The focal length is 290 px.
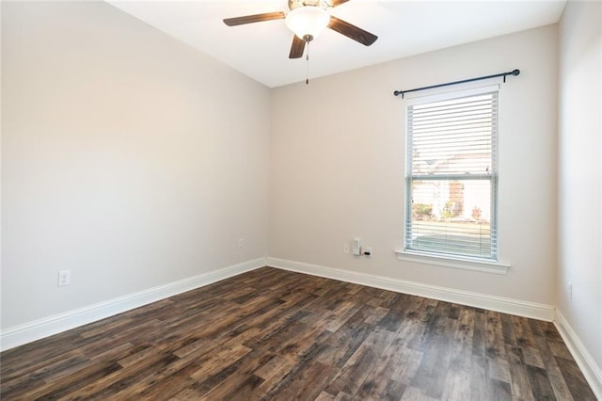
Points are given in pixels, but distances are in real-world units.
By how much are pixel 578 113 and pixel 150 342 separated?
11.6ft

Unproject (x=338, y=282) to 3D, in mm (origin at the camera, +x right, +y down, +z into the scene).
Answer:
(471, 1042, 3617)

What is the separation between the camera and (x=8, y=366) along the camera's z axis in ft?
5.89

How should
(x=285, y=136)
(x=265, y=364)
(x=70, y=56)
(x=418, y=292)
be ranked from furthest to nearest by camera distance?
(x=285, y=136)
(x=418, y=292)
(x=70, y=56)
(x=265, y=364)

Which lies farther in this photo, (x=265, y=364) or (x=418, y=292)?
(x=418, y=292)

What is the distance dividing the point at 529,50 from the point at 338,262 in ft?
9.75

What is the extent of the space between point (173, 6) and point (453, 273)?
3.70m

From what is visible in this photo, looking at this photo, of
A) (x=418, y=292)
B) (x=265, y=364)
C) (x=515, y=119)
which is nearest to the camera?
(x=265, y=364)

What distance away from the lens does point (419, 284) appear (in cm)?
320

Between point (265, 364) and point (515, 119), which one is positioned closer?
point (265, 364)

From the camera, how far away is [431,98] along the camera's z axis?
3.13m

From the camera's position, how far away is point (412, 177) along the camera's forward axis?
3.27 meters

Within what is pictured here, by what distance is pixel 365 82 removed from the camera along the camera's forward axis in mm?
3541

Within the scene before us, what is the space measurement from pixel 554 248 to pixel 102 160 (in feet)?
13.4

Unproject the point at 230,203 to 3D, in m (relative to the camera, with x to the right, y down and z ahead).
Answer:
(-0.93, 0.04, 3.79)

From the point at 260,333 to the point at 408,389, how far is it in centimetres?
114

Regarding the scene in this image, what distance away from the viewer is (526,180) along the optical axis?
2.68m

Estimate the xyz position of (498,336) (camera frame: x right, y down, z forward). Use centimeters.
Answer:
(158, 109, 228)

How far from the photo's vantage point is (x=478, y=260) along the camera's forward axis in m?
2.89

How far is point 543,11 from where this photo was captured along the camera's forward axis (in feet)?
7.92

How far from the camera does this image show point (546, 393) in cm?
163

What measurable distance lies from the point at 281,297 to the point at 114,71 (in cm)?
268

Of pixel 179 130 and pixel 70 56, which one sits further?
pixel 179 130
